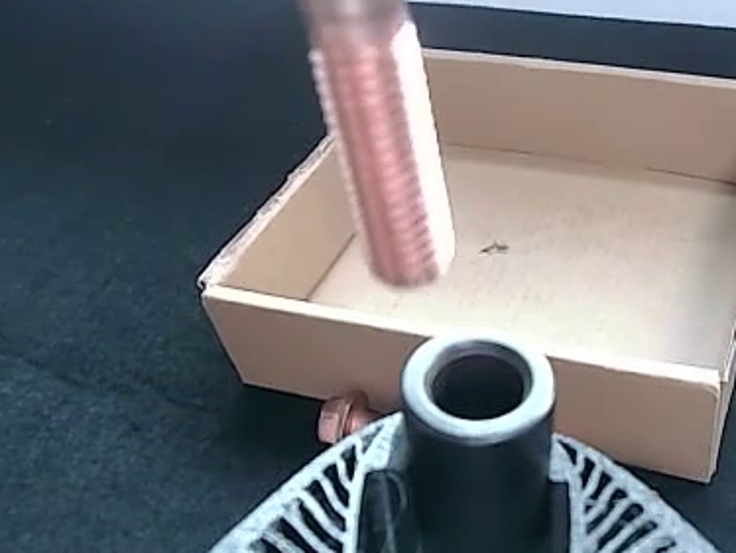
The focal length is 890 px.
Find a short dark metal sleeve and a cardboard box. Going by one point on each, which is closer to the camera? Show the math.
Short dark metal sleeve: at (477, 394), depth ≈ 12.8 cm
Cardboard box: at (613, 191), depth ≈ 35.3 cm
Comparison: 12.8 < 35.3
Answer: short dark metal sleeve
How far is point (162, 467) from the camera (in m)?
0.272
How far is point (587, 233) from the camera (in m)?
0.336
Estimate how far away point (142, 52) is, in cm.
48.9
